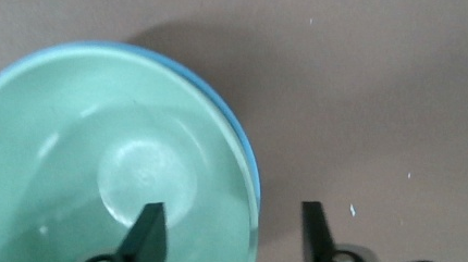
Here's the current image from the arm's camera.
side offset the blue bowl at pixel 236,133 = 0.001 metres to the right
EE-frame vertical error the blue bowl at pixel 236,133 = 0.032 metres up
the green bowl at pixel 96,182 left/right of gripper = Left
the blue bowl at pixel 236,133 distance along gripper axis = 0.013 metres
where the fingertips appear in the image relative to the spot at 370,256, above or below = Above
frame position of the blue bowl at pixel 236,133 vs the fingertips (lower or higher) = Higher
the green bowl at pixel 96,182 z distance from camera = 0.217 metres
